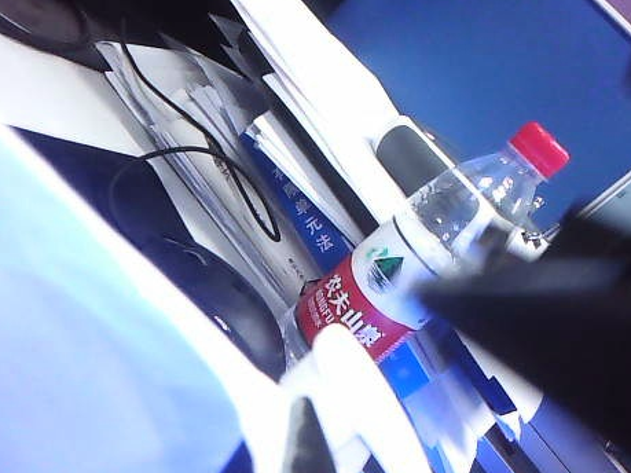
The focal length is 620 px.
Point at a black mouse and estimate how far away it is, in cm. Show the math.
Location: (219, 290)
Endpoints: (165, 238), (284, 356)
Apparent span = sqrt((284 - 165)^2 + (356 - 238)^2) = 168 px
True span ≈ 9.9 cm
Depth = focal length * true span / apparent span = 620 * 9.9 / 168 = 36.5 cm
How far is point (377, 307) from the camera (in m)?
0.37
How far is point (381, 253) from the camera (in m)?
0.38
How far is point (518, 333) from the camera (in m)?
0.14
